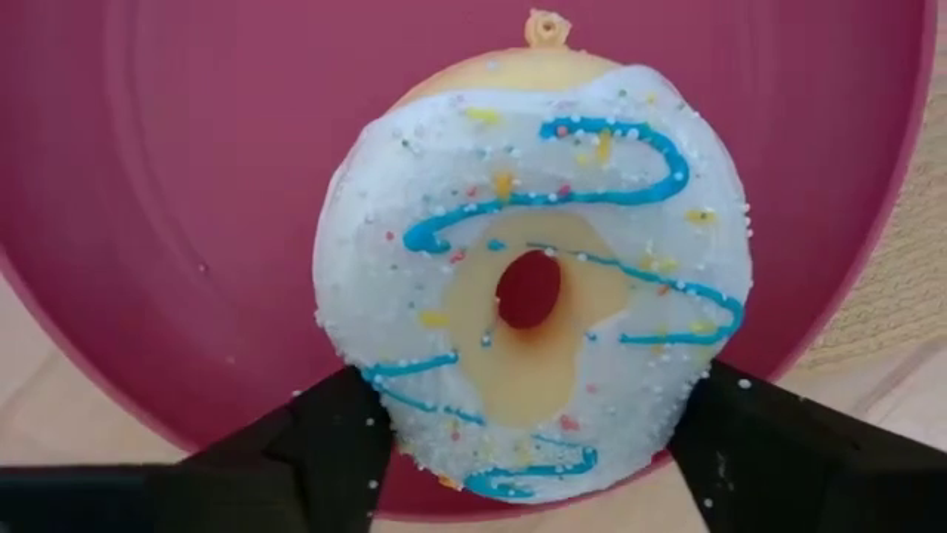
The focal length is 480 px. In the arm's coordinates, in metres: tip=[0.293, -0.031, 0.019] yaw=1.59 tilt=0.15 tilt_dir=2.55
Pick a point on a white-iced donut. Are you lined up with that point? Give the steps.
White-iced donut: pixel (533, 282)
Spot straight below the gripper: (521, 355)
Error right in the picture ~ 0.002 m
Error up in the picture ~ 0.017 m
Picture right, in the arm's axes = (cos(yaw), sin(yaw)) = (cos(1.59), sin(1.59)) = (-0.019, 1.000)
Picture up, in the arm's axes = (-sin(yaw), cos(yaw)) = (-1.000, -0.019)
Move = error right * picture right + error up * picture up = 0.002 * (-0.019, 1.000) + 0.017 * (-1.000, -0.019) = (-0.017, 0.002) m
Target = tip + move = (0.293, -0.031) + (-0.017, 0.002) = (0.276, -0.029) m
Distance to move = sqrt((-0.017)**2 + 0.002**2) = 0.017 m
Lined up (within 0.02 m)? 0.017 < 0.02, so yes
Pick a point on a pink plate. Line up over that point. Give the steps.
Pink plate: pixel (178, 222)
Spot straight below the gripper: (521, 355)
Error right in the picture ~ -0.083 m
Error up in the picture ~ 0.029 m
Picture right, in the arm's axes = (cos(yaw), sin(yaw)) = (cos(1.59), sin(1.59)) = (-0.019, 1.000)
Picture up, in the arm's axes = (-sin(yaw), cos(yaw)) = (-1.000, -0.019)
Move = error right * picture right + error up * picture up = -0.083 * (-0.019, 1.000) + 0.029 * (-1.000, -0.019) = (-0.027, -0.084) m
Target = tip + move = (0.293, -0.031) + (-0.027, -0.084) = (0.266, -0.115) m
Distance to move = sqrt((-0.027)**2 + (-0.084)**2) = 0.088 m
Lined up already (within 0.02 m)? 0.088 >= 0.02, so no
